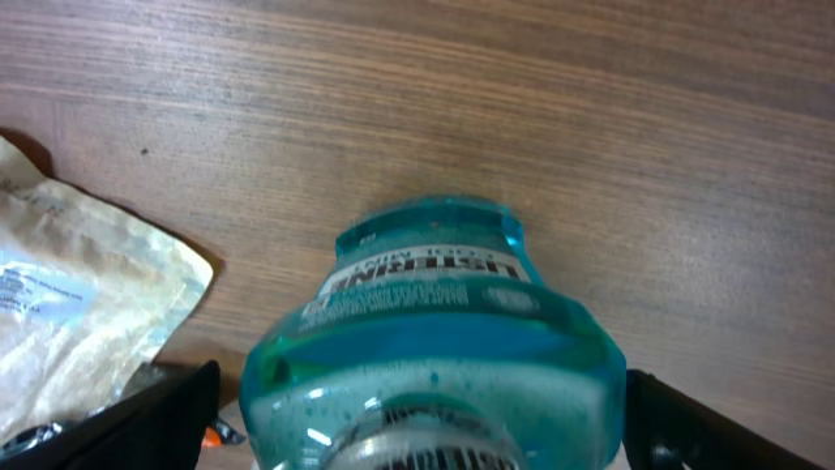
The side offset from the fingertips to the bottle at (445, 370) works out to 0.6 centimeters to the right.
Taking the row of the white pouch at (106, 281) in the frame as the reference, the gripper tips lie below it.
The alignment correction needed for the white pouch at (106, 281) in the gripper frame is 14.3 centimeters to the left and 3.0 centimeters down.
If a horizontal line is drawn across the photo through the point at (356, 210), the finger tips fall below it.
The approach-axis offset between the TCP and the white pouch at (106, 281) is 9.5 centimeters.
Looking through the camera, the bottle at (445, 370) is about 7.2 centimeters away.
